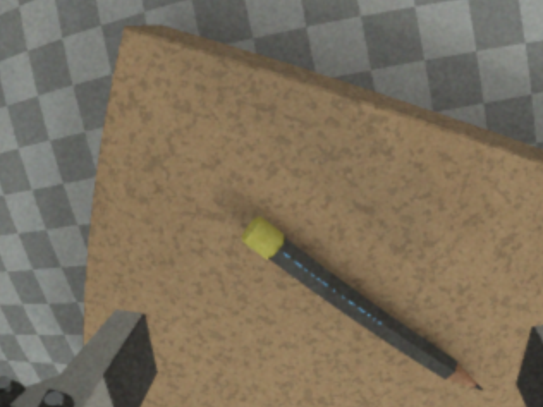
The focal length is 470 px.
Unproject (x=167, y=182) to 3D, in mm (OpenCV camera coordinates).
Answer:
(-32, -6, 144)

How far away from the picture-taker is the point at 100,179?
0.15m

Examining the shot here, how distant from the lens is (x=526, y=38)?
0.452 feet

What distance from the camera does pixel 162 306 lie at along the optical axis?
162 mm

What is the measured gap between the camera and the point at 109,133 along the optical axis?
0.462 feet

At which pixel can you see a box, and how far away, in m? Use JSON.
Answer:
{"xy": [392, 239], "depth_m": 0.140}

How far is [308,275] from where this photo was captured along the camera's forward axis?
0.14 meters

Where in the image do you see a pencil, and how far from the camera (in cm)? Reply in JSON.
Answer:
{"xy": [351, 301], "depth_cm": 14.0}

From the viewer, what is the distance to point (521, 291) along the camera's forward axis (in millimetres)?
141

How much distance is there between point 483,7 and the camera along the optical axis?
0.448 feet

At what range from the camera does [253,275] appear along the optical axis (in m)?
0.15
